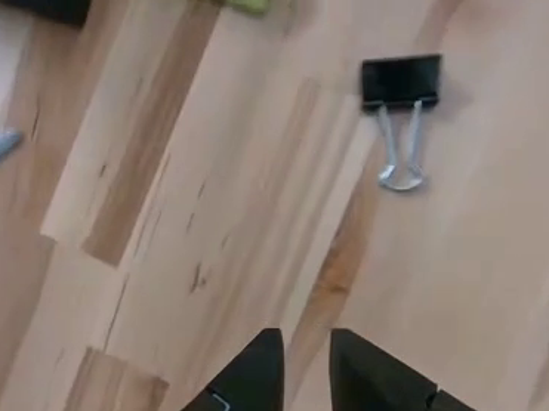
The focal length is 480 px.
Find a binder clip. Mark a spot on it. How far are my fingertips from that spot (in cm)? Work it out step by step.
Where the fingertips would meet: at (315, 353), depth ~ 11.0 cm
Binder clip: at (397, 80), depth ~ 20.6 cm
Ahead = object depth - fingertip depth = 20.6 - 11.0 = 9.6 cm
Right of the fingertips ~ 4.4 cm
Down from the fingertips ~ -10.1 cm
Straight-line distance = sqrt(ahead**2 + right**2 + down**2) = sqrt(9.6**2 + 4.4**2 + (-10.1)**2) = 14.6 cm
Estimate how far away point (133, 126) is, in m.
0.225
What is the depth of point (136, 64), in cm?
22.5
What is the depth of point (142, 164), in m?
0.224
